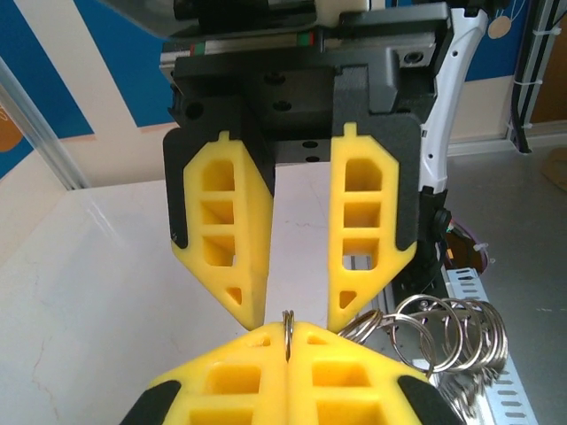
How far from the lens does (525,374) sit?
1.265ft

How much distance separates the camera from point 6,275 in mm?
679

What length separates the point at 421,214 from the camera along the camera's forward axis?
0.42 meters

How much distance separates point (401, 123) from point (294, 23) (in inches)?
1.88

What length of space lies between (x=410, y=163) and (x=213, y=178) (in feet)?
0.20

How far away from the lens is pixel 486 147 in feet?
2.25

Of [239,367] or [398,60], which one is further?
[398,60]

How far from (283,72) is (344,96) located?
0.80 inches

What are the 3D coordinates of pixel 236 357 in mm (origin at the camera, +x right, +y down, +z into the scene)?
(-10, 30, 73)

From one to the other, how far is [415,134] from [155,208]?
72.7 centimetres

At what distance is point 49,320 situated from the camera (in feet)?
1.88

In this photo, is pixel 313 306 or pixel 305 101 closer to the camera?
pixel 305 101

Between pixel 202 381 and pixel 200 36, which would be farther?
pixel 200 36

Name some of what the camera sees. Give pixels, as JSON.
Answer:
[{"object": "keyring", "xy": [448, 336]}]

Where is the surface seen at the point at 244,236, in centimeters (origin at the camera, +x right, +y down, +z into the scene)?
(-1.3, 0.8, 11.2)

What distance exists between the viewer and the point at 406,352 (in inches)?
16.77

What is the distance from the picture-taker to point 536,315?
0.43 m

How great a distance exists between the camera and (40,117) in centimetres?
78.5
